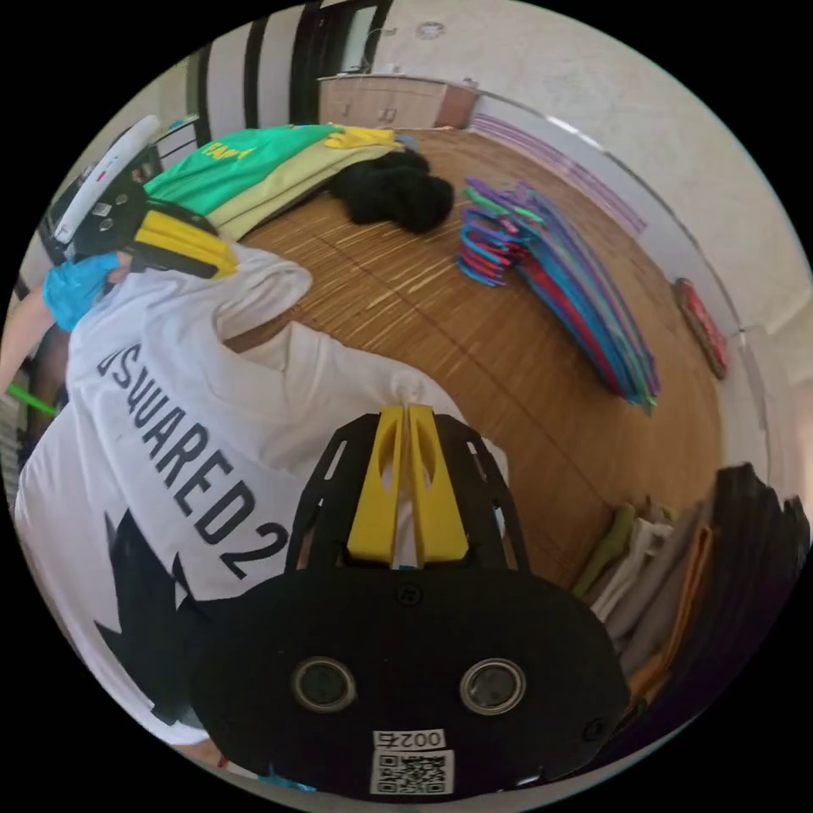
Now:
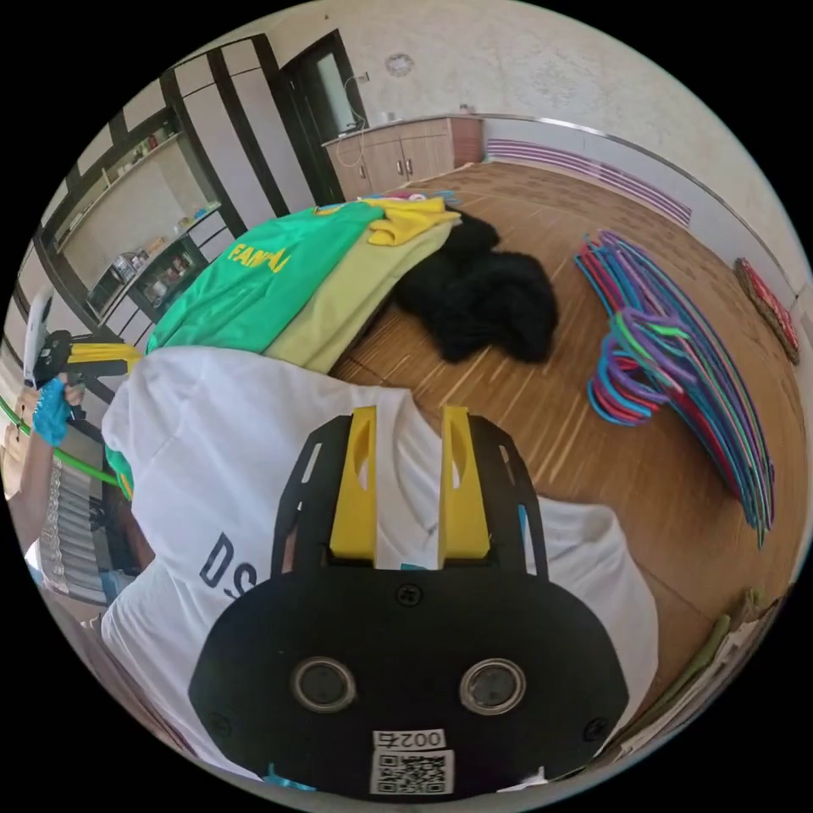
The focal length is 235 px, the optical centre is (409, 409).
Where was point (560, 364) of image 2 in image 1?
[440, 240]
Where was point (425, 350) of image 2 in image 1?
[340, 216]
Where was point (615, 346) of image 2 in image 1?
[471, 211]
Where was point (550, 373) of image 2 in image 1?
[431, 242]
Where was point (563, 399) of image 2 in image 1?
[435, 256]
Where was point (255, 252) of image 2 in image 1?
[228, 149]
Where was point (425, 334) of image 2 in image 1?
[344, 209]
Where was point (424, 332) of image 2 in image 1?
[344, 207]
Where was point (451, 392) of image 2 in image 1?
[349, 237]
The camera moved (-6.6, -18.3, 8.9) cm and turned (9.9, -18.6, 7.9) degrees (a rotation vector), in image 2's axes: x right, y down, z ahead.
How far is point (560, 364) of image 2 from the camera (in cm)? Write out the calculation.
In image 1: (440, 240)
Lens distortion: too large to triangulate
Estimated depth ≈ 27.2 cm
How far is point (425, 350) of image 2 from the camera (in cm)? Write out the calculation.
In image 1: (340, 216)
Lens distortion: too large to triangulate
Estimated depth ≈ 31.2 cm
